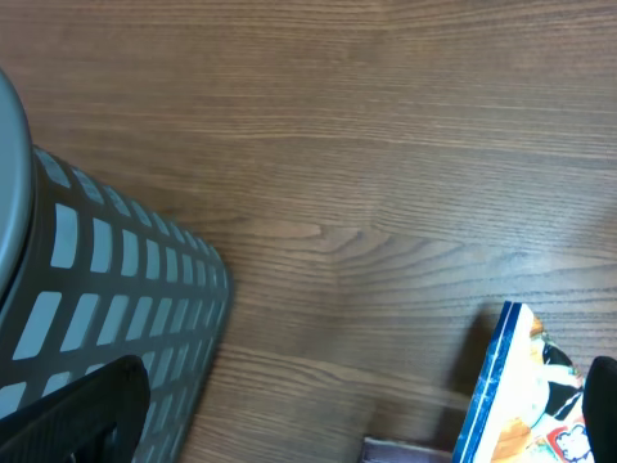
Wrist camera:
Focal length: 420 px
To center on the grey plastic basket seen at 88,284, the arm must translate left.
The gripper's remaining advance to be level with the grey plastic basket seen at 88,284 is 8.5 cm.
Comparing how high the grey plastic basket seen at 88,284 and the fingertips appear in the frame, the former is higher.
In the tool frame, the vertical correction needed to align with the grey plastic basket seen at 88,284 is 3.0 cm down.
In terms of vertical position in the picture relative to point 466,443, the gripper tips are further up.
